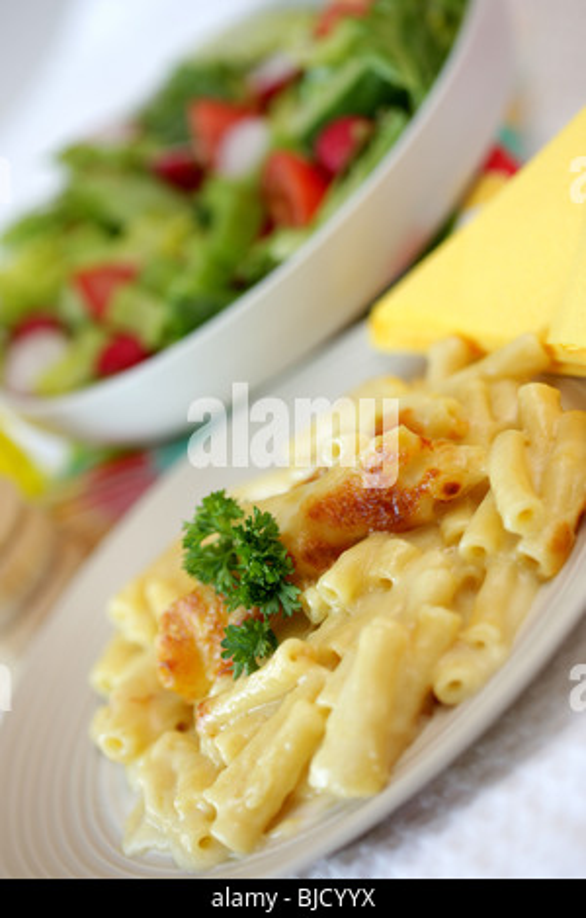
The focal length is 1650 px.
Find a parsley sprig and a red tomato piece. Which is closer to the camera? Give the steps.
Parsley sprig: at (243, 575), depth ≈ 44.9 cm
Red tomato piece: at (293, 188), depth ≈ 65.8 cm
Comparison: 44.9 < 65.8
Answer: parsley sprig
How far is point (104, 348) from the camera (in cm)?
68.9
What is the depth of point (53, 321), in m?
0.739
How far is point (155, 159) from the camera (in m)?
0.761
